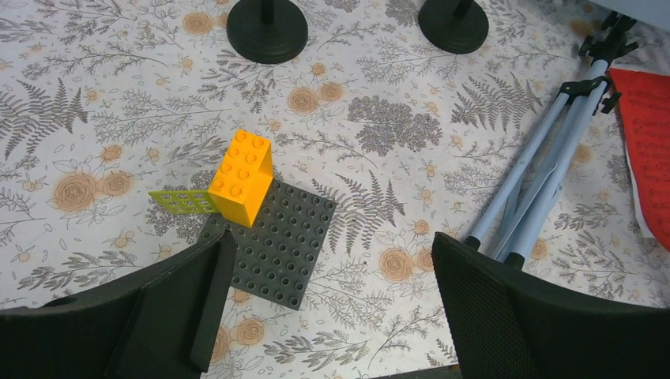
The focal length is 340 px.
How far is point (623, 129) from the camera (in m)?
0.509
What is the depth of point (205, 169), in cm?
39.6
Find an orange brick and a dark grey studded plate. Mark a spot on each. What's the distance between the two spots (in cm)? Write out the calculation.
Orange brick: pixel (241, 178), depth ≈ 28.6 cm
Dark grey studded plate: pixel (276, 245), depth ≈ 37.2 cm
Difference across the image ≈ 7.1 cm
Depth difference = 37.2 - 28.6 = 8.6 cm
Straight-line distance = sqrt(difference across the image^2 + depth difference^2) = sqrt(7.1^2 + 8.6^2) = 11.2 cm
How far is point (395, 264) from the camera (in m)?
0.394
